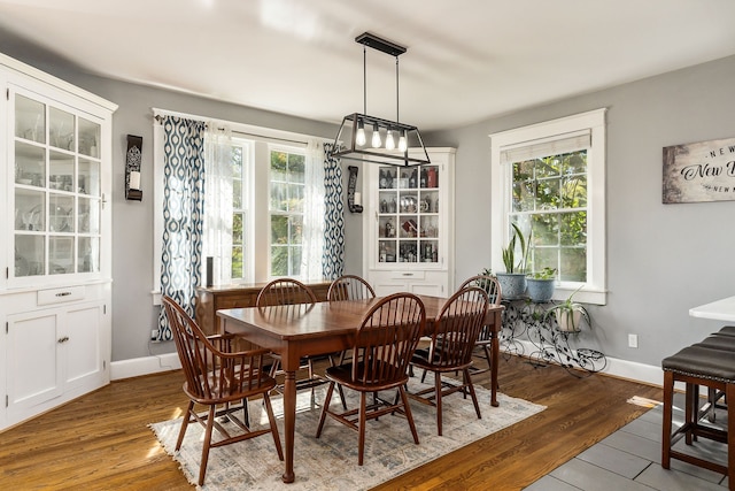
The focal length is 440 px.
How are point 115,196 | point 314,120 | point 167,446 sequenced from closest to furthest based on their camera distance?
point 167,446 → point 115,196 → point 314,120

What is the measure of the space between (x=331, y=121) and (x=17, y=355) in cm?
378

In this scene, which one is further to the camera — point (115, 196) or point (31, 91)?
point (115, 196)

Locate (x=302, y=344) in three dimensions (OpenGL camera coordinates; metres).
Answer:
(-0.35, -0.53, -2.32)

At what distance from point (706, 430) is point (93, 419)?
3926 millimetres

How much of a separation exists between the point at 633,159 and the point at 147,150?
4.52m

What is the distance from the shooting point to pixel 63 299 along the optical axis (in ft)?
10.9

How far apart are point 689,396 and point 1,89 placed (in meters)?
4.69

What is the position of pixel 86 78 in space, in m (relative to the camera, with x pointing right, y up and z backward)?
(-2.46, 1.46, -3.82)

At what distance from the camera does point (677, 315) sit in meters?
3.72

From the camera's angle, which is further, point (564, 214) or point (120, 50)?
point (564, 214)

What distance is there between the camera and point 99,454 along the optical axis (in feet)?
8.38

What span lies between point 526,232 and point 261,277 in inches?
118

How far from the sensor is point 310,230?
512 centimetres

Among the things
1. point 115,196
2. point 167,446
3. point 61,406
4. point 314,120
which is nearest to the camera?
point 167,446

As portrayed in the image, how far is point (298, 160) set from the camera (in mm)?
5137

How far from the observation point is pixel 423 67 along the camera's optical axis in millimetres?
3646

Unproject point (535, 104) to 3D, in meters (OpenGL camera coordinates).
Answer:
(1.79, 1.50, -4.64)

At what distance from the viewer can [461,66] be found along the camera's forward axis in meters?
3.63

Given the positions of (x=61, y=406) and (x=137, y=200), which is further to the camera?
(x=137, y=200)

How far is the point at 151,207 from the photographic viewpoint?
13.6 ft

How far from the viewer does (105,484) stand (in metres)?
2.23

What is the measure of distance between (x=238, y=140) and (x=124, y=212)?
1.36m
